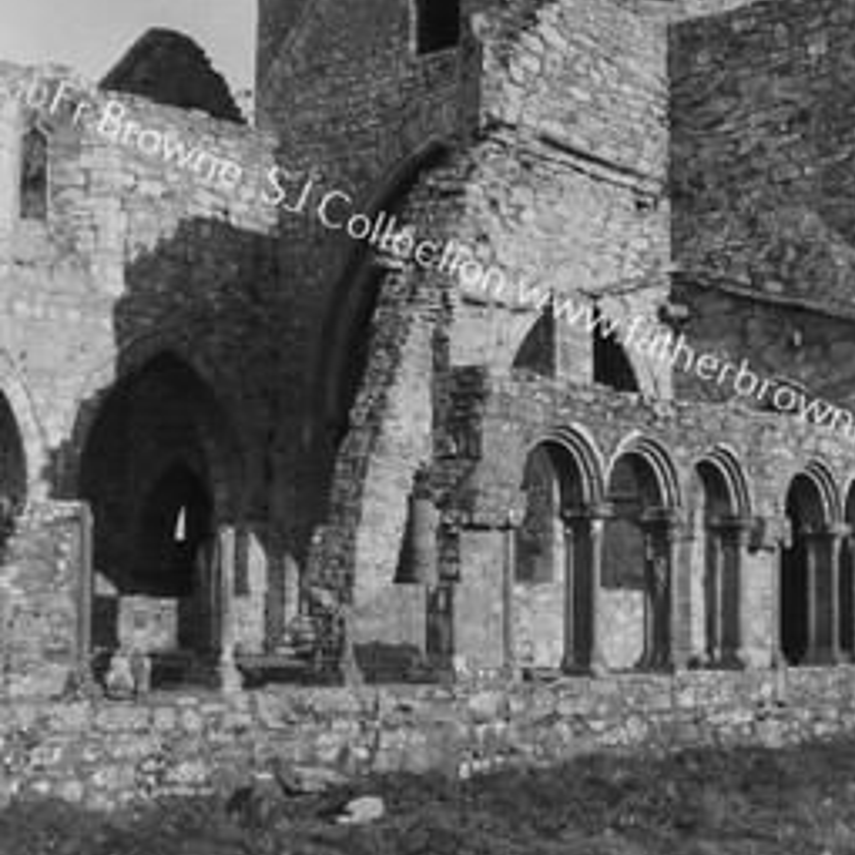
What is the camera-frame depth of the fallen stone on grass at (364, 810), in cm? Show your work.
Opposite edges: (337, 819), (385, 805)
Physical size across the view ≈ 26.4 cm
Size in the image = √((385 - 337)² + (819 - 805)²) = 50 px
Focal length ≈ 1950 px
Depth = focal length × physical size / size in the image = 1950 × 26.4 / 50 = 1029.6 cm
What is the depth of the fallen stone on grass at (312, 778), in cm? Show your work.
Opposite edges: (278, 780), (346, 780)
Physical size across the view ≈ 37.4 cm
Size in the image = 346 - 278 = 68 px
Depth = focal length × physical size / size in the image = 1950 × 37.4 / 68 = 1072.5 cm
